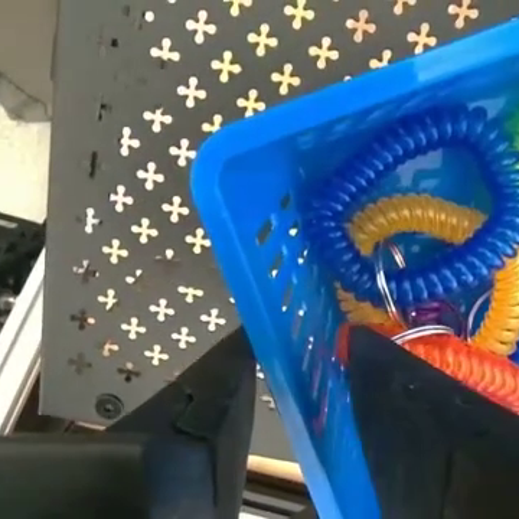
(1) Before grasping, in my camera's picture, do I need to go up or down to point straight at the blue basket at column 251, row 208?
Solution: Up.
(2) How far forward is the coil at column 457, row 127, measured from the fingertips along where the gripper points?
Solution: 2 centimeters.
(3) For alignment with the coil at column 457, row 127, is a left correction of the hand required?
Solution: No.
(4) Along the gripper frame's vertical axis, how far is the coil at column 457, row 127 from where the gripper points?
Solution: 5 centimeters up.
